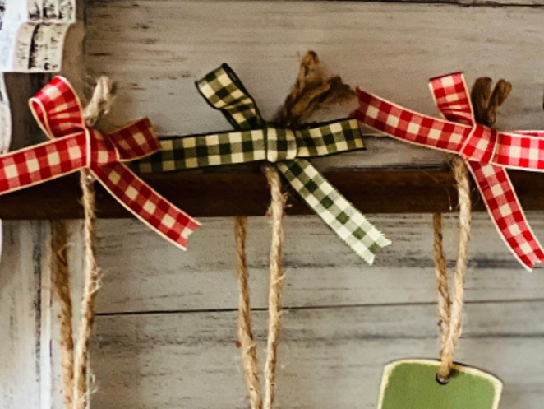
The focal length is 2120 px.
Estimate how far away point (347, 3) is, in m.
0.608
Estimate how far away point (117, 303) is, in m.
0.601
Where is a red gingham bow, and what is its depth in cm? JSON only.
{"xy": [78, 156], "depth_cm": 55.3}
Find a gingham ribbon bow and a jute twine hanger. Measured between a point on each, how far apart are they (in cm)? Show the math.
Gingham ribbon bow: pixel (277, 155), depth ≈ 57.7 cm
Jute twine hanger: pixel (254, 374), depth ≈ 58.4 cm
Offset across the image ≈ 6.0 cm
Depth offset = 58.4 - 57.7 = 0.7 cm
Distance = sqrt(offset across the image^2 + depth offset^2) = sqrt(6.0^2 + 0.7^2) = 6.0 cm
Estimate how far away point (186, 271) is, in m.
0.607
